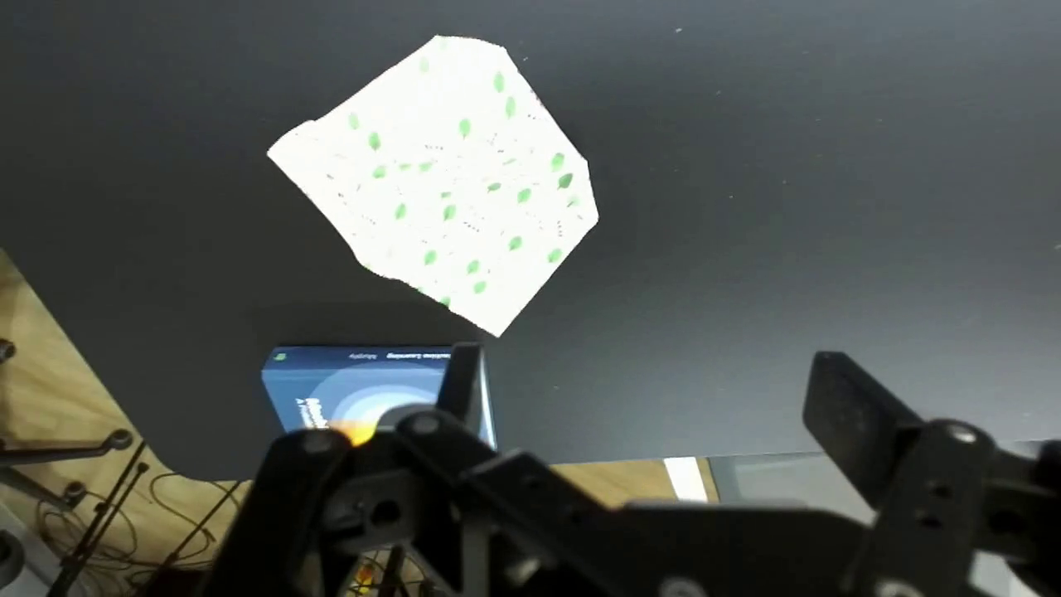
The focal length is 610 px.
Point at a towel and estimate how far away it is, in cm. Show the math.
Location: (465, 183)
Edges: (369, 83), (543, 285)
Span in pixels = √((543 - 369)² + (285 - 83)²) = 267 px
Real span ≈ 24.4 cm
Depth = focal length × real span / span in pixels = 610 × 24.4 / 267 = 55.7 cm
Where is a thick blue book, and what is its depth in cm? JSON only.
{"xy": [332, 376], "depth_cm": 65.2}
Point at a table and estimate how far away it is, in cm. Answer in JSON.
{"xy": [747, 248], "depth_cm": 57.6}
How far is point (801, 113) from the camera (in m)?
0.50
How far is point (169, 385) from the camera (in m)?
0.73
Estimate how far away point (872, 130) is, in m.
0.51
